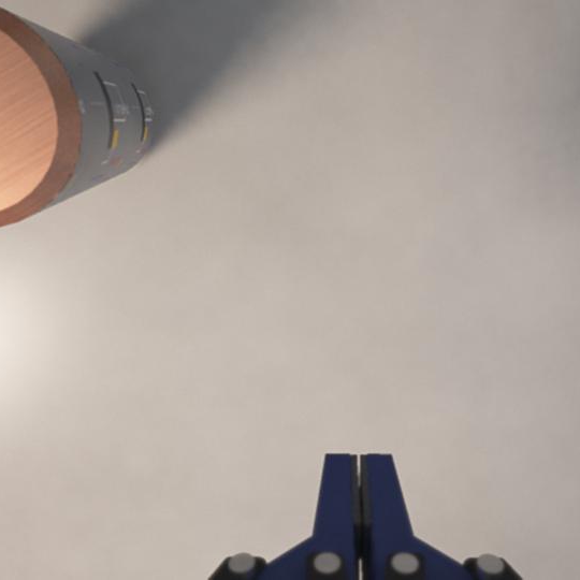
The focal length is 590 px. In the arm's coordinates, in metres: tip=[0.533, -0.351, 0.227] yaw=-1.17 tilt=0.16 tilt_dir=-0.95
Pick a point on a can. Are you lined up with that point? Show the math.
Can: pixel (37, 117)
Where the gripper would land: (297, 295)
Gap right in the image ~ -0.071 m
Gap up in the image ~ 0.087 m
Image right, in the arm's axes = (cos(yaw), sin(yaw)) = (cos(-1.17), sin(-1.17)) = (0.390, -0.921)
Image up, in the arm's axes = (-sin(yaw), cos(yaw)) = (0.921, 0.390)
Move = gap right * image right + gap up * image up = -0.071 * (0.390, -0.921) + 0.087 * (0.921, 0.390) = (0.052, 0.099) m
Goal = tip + move = (0.533, -0.351) + (0.052, 0.099) = (0.585, -0.252) m
Length of the move = sqrt(0.052**2 + 0.099**2) = 0.112 m
Lined up (within 0.02 m)? 0.112 >= 0.02, so no
